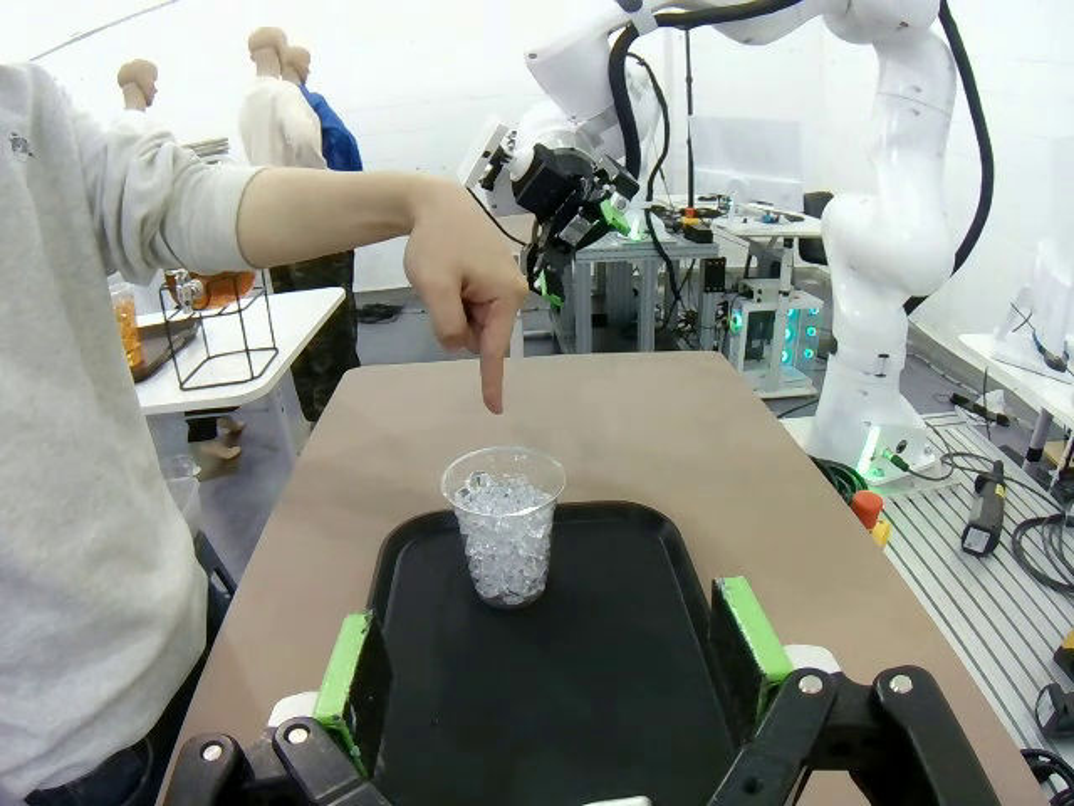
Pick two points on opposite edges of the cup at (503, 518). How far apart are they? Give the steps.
Real span ≈ 12.4 cm
Edge pixels: (503, 447), (503, 605)
Span in the image = 605 - 447 = 158 px
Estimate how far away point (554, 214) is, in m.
0.557
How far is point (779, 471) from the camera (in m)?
0.644
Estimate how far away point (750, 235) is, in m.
2.341
